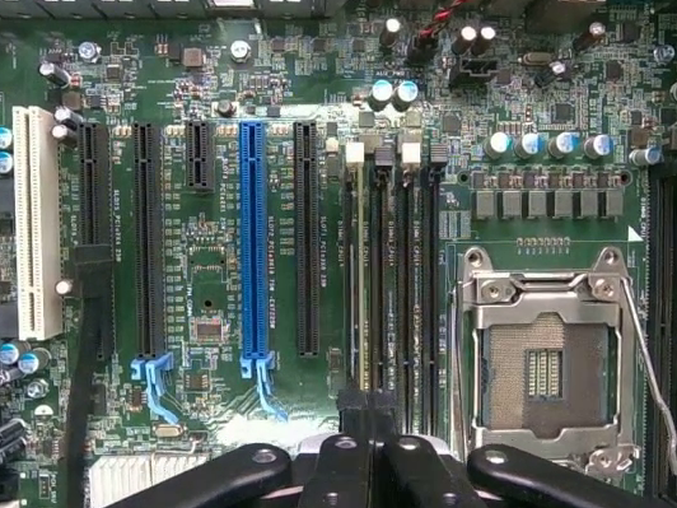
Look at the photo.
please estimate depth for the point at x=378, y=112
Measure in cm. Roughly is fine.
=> 20 centimetres
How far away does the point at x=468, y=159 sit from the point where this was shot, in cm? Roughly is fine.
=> 20 centimetres
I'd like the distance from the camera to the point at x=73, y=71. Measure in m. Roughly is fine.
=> 0.20 metres
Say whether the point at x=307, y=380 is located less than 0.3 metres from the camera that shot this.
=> yes
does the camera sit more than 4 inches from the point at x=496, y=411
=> yes
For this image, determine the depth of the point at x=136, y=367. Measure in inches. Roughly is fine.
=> 7 inches
